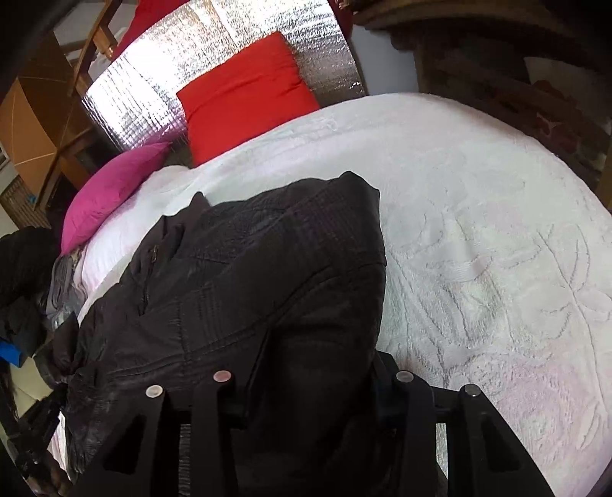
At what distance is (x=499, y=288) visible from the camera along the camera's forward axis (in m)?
0.12

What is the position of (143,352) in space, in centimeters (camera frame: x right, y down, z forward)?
(-15.6, 7.9, 17.0)

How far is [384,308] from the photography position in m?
0.15

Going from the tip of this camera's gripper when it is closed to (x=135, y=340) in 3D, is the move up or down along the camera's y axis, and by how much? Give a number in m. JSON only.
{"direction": "down", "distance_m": 0.039}

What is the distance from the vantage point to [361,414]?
0.09 metres

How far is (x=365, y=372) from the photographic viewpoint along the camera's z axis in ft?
0.30

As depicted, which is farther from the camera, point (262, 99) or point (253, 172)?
point (262, 99)

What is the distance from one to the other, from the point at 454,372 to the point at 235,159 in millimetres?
482

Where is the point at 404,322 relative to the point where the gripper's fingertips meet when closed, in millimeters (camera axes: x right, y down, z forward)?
(59, -2, 8)

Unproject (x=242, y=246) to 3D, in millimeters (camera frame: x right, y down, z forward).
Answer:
(-60, -20, 206)

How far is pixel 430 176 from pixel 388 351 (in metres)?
0.18

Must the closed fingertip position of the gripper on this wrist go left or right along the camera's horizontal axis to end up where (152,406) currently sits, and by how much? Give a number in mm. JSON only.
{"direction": "left", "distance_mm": 53}

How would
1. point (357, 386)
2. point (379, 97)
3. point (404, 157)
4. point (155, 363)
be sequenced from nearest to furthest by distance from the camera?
point (357, 386), point (155, 363), point (404, 157), point (379, 97)

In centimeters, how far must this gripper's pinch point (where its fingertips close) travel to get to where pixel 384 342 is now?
4.7

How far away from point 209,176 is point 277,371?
45.1 cm

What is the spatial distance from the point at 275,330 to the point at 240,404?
50mm

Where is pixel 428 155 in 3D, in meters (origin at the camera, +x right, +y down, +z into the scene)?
(0.139, -0.133, 0.226)

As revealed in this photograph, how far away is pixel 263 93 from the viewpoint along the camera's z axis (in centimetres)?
51.6

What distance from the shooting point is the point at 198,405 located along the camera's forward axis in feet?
0.20

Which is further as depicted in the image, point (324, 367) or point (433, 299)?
point (433, 299)

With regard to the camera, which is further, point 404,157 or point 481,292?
point 404,157

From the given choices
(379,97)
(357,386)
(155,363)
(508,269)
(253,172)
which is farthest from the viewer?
(379,97)

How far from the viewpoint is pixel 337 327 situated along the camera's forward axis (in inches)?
4.16

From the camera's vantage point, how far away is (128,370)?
0.17 metres

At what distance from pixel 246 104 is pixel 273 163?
0.37 metres

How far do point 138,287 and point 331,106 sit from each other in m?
0.54

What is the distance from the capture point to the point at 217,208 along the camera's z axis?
10.77 inches
